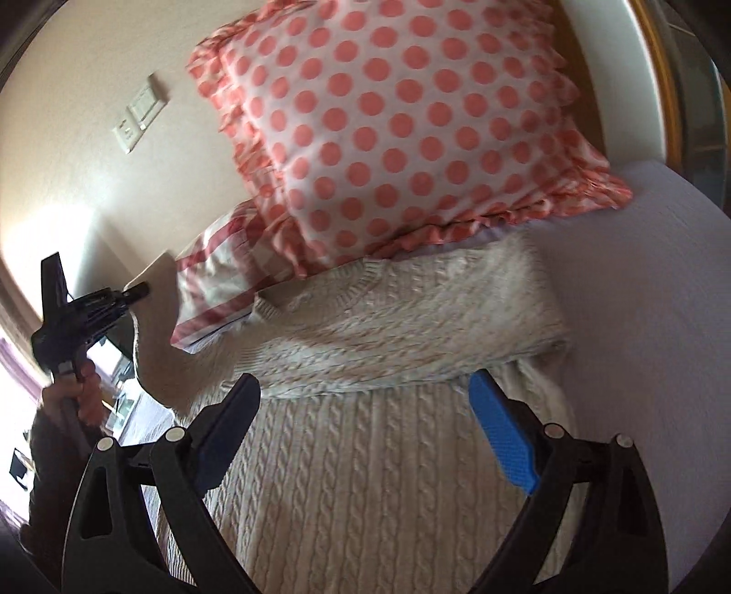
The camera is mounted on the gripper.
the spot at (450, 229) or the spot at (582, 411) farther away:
spot at (450, 229)
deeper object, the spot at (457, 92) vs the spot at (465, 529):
spot at (457, 92)
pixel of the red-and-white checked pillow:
(215, 283)
